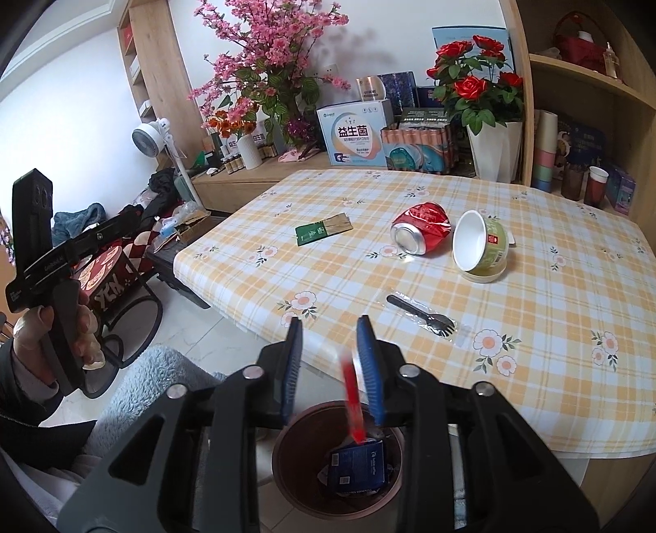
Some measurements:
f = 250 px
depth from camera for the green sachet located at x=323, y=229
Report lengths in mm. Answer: 512
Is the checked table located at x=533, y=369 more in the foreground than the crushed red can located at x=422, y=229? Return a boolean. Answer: True
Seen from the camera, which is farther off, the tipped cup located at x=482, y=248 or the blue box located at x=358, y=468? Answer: blue box
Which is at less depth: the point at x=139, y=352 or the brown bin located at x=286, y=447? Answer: brown bin located at x=286, y=447
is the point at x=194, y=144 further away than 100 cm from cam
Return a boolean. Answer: True
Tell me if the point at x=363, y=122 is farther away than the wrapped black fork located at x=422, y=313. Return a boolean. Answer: True
